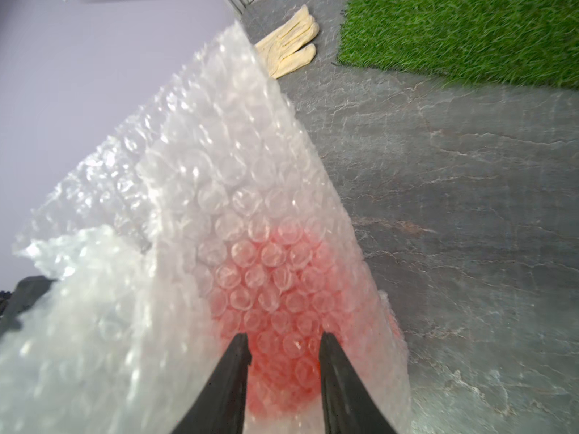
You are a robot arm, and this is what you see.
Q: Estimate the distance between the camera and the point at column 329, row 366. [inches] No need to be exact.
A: 3
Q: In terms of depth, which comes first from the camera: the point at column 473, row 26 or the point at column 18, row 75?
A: point at column 473, row 26
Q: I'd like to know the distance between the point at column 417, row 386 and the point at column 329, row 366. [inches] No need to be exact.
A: 8
